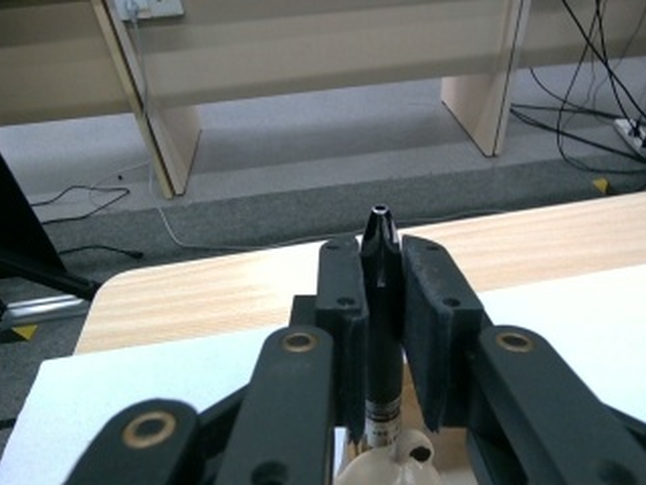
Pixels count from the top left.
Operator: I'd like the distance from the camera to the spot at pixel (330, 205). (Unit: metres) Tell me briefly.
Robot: About 1.50 m.
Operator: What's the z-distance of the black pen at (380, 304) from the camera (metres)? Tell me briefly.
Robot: About 0.10 m from the camera.
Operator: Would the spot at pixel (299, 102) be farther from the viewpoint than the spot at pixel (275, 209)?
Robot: yes
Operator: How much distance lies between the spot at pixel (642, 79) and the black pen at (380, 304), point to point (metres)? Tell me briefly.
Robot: Best guess: 1.90 m.
